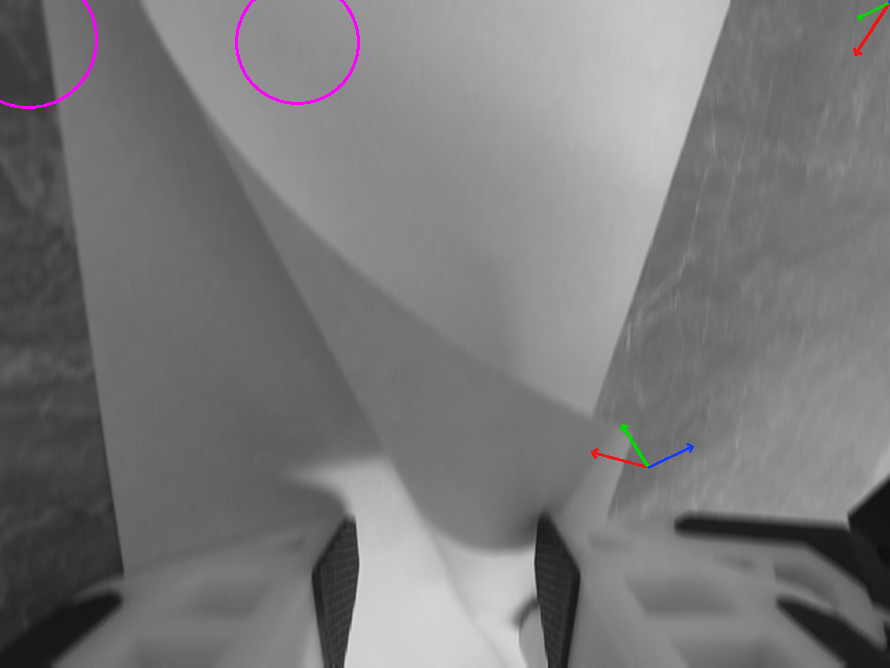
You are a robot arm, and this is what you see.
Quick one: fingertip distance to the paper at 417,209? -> Around 2.2 inches.
